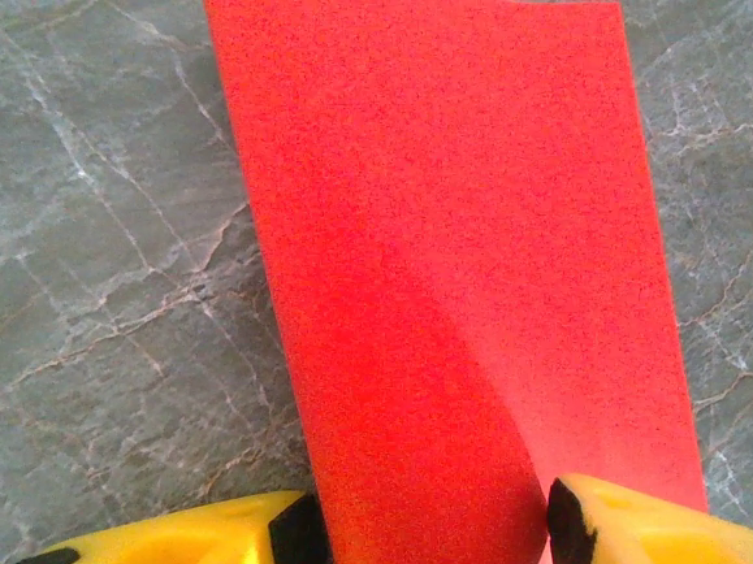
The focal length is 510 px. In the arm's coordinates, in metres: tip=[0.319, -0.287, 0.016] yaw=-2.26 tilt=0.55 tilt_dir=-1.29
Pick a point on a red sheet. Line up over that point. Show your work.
Red sheet: at (446, 172)
Going straight down, the gripper lands at: (416, 502)
Offset right in the image ≈ 0.007 m
Offset up in the image ≈ 0.060 m
Image right, in the arm's axes = (cos(yaw), sin(yaw)) = (cos(-2.26), sin(-2.26)) = (-0.636, -0.772)
Image up, in the arm's axes = (-sin(yaw), cos(yaw)) = (0.772, -0.636)
Move = offset right × image right + offset up × image up = 0.007 × (-0.636, -0.772) + 0.060 × (0.772, -0.636) = (0.042, -0.044) m
New position = tip + move = (0.319, -0.287) + (0.042, -0.044) = (0.361, -0.331) m
Distance to move = √(0.042² + (-0.044)²) = 0.061 m
Lined up before the move (within 0.02 m)? 0.061 ≥ 0.02, so no
